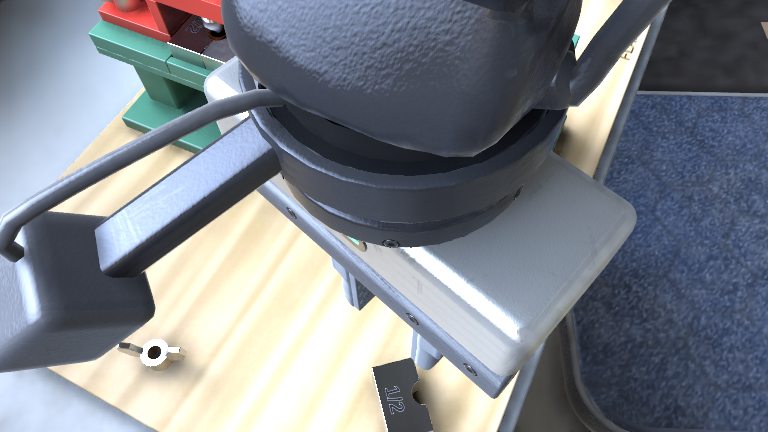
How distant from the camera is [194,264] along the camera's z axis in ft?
1.31

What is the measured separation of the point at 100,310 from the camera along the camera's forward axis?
4.17 inches

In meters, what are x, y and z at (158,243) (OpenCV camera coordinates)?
(-0.043, 0.005, 0.112)

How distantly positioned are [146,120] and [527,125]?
398 mm

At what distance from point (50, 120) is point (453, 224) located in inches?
18.35

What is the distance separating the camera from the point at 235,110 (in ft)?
0.34

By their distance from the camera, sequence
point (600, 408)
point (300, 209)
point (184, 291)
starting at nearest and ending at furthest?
point (300, 209) → point (184, 291) → point (600, 408)

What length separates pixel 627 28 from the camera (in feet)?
0.31

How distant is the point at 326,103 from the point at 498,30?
32 millimetres

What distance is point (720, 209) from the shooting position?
1235 mm

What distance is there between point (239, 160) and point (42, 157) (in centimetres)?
42.6

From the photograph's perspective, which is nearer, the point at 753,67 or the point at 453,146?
the point at 453,146

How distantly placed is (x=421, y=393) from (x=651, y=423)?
0.84 metres

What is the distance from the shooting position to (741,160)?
1300mm

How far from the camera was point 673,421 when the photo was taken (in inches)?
40.10

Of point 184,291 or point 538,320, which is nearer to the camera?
point 538,320

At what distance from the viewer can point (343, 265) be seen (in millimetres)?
178

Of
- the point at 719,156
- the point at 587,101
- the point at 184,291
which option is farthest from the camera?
the point at 719,156

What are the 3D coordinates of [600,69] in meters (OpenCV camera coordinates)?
(0.038, -0.026, 0.103)

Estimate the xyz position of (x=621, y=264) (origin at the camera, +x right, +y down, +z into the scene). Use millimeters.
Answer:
(478, 98, 1171)

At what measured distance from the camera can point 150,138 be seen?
3.87 inches

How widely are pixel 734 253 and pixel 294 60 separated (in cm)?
131.0

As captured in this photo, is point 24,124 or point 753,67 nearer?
point 24,124
